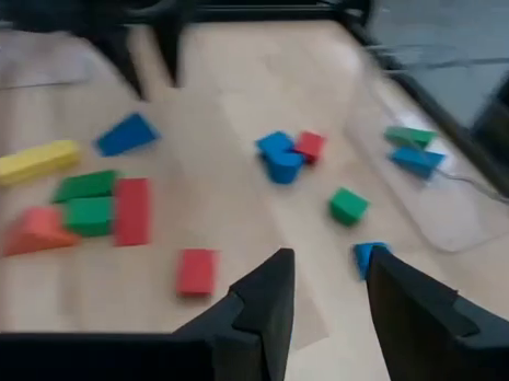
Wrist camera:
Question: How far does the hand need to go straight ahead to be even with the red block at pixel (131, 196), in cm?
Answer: 21.7 cm

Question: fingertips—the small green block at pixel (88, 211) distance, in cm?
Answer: 29.2 cm

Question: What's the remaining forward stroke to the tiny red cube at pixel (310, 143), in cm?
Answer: 33.1 cm

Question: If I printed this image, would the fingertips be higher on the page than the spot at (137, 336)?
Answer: yes

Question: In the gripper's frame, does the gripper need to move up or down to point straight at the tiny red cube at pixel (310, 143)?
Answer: down

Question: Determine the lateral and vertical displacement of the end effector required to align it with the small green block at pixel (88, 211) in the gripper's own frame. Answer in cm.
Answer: left 20.4 cm / down 6.7 cm

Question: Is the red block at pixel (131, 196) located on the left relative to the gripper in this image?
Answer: yes

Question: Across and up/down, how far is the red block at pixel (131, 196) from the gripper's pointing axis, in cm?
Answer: left 17.1 cm / down 6.0 cm

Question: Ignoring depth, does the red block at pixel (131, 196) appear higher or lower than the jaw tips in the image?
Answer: higher

